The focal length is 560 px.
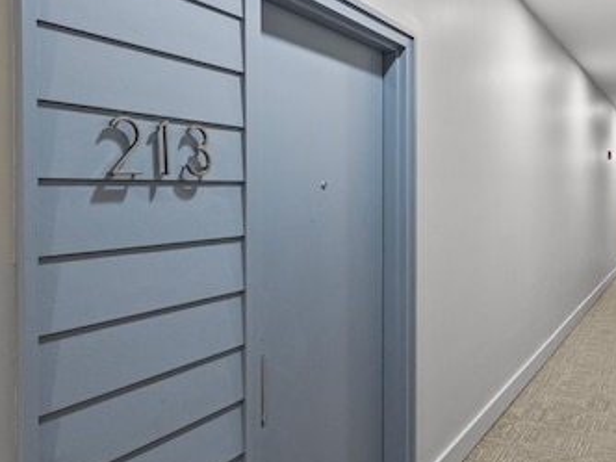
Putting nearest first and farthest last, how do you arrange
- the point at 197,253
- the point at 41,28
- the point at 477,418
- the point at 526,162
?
the point at 41,28, the point at 197,253, the point at 477,418, the point at 526,162

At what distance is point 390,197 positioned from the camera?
2200mm

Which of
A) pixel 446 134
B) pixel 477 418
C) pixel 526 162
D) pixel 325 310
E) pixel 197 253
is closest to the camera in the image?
pixel 197 253

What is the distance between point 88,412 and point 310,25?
127 cm

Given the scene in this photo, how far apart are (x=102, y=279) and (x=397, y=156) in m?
1.29

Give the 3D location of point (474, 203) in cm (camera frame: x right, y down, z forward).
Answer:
(87, -15, 282)

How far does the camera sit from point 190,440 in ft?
4.54

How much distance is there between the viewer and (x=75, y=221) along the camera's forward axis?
112 centimetres

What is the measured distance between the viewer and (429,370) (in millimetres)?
2453

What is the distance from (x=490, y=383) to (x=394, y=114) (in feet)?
5.97

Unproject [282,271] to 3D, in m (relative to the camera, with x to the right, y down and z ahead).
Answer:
(-0.07, 0.12, 1.77)

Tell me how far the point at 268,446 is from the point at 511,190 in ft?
7.63

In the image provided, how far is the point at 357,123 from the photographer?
2.05 meters

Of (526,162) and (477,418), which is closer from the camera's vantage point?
(477,418)

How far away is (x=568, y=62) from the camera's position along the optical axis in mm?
5021

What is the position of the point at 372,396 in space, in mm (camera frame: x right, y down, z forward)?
(264, 644, 2247)

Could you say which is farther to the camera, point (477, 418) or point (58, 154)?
point (477, 418)

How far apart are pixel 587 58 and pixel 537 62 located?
1.75m

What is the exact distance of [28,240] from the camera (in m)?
1.03

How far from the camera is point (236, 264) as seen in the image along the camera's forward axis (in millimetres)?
1456

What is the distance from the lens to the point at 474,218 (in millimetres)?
2830

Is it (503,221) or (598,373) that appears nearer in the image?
(503,221)

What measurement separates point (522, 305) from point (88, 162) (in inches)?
126
